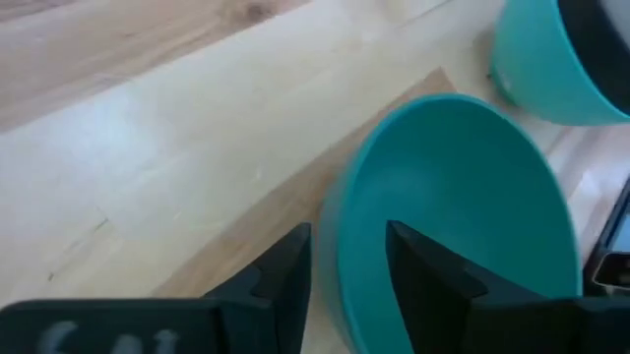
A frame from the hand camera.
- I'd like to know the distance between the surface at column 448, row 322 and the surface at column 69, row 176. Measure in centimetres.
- Roughly 16.2 centimetres
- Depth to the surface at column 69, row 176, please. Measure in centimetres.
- Roughly 14.2 centimetres
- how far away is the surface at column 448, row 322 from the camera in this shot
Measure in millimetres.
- Roughly 65 millimetres
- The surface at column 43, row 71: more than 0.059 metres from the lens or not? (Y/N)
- Y
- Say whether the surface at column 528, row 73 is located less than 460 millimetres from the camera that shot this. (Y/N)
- Y
